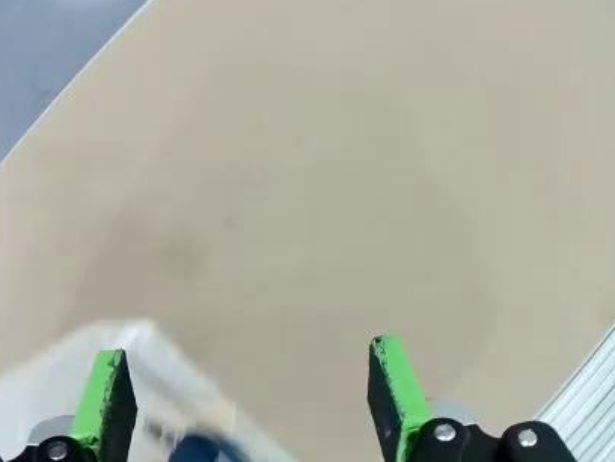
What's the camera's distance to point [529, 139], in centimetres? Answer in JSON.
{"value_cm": 52.0}
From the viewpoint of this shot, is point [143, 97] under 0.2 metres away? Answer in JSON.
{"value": false}
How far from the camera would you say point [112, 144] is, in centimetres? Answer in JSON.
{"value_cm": 45.9}
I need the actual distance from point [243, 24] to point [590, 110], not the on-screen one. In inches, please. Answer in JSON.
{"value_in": 14.7}
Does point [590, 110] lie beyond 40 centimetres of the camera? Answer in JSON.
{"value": true}
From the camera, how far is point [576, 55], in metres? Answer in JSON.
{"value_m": 0.513}
